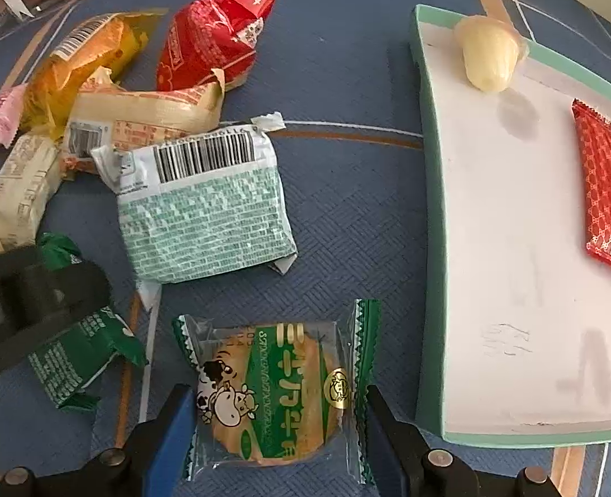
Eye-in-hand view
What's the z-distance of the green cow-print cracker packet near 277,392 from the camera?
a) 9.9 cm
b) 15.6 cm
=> a
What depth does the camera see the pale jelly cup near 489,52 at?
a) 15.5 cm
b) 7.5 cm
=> a
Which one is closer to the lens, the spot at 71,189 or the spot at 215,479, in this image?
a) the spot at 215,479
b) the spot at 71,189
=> a
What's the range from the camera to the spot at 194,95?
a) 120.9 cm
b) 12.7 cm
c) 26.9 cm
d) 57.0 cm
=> b
